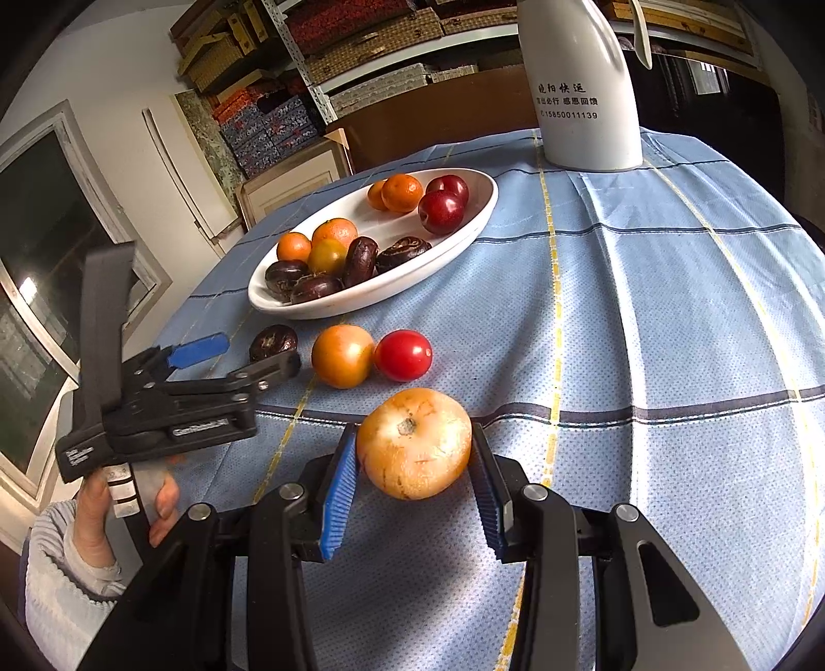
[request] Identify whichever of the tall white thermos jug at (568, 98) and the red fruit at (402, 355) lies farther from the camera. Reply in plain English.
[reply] Of the pair the tall white thermos jug at (568, 98) and the red fruit at (402, 355), the one farther out is the tall white thermos jug.
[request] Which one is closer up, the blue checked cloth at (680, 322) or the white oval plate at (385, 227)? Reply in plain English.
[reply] Of the blue checked cloth at (680, 322) and the white oval plate at (385, 227), the lower depth value goes to the blue checked cloth.
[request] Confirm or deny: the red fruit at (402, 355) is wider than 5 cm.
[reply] No.
